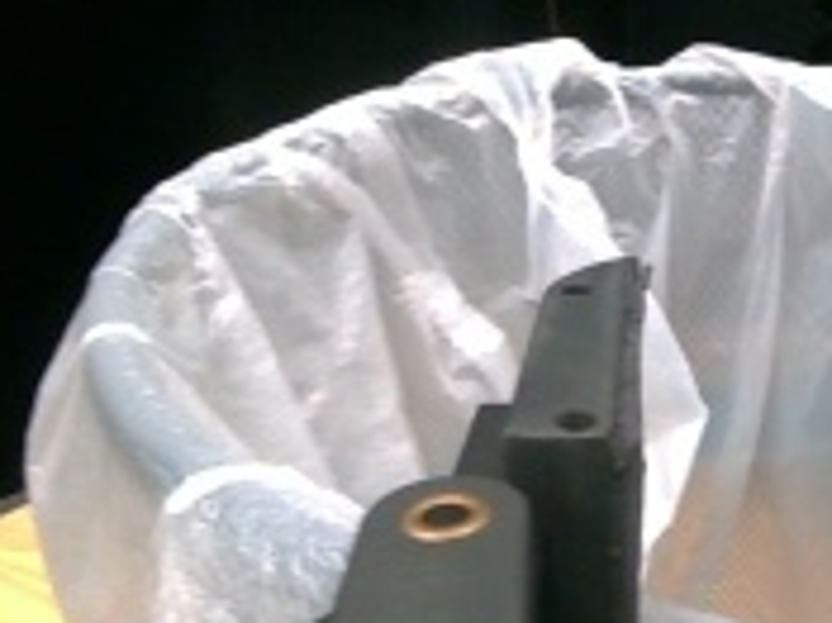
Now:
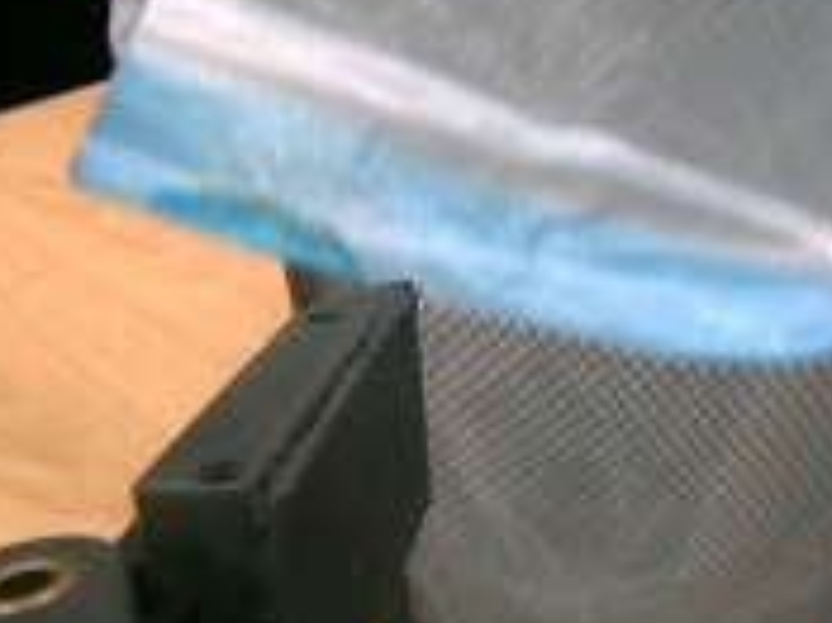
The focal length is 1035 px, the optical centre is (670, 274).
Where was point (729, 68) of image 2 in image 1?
out of view
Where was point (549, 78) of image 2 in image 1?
out of view
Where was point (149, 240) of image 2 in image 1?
out of view
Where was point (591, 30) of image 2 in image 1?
out of view
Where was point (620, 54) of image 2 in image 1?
out of view
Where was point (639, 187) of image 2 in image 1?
out of view
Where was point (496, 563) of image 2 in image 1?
out of view
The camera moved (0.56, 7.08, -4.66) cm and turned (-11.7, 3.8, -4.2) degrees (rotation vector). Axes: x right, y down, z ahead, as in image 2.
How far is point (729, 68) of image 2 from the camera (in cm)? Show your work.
Same point in image 1: out of view, so can't triangulate
Depth by eye ≈ 14.1 cm
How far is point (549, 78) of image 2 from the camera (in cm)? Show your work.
Same point in image 1: out of view, so can't triangulate
Depth by eye ≈ 13.9 cm
